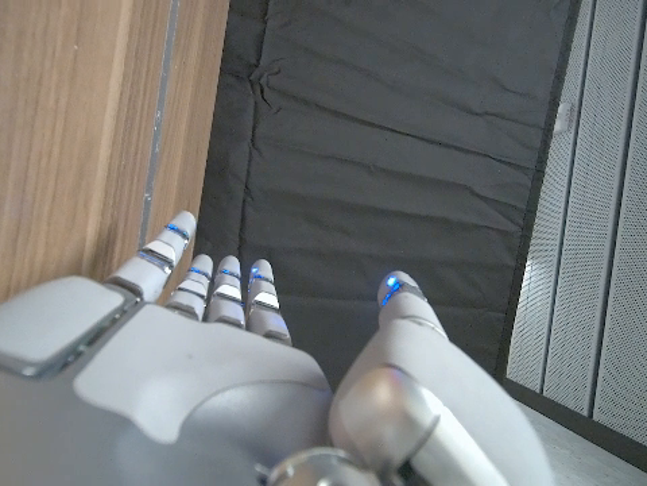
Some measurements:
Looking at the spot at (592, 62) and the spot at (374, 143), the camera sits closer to the spot at (374, 143).
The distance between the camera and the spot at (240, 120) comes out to 0.58 m.
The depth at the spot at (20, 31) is 0.09 m.
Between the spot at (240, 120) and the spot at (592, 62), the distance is 1.76 m.
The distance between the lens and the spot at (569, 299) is 1.48 m.
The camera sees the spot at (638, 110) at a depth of 1.37 m.
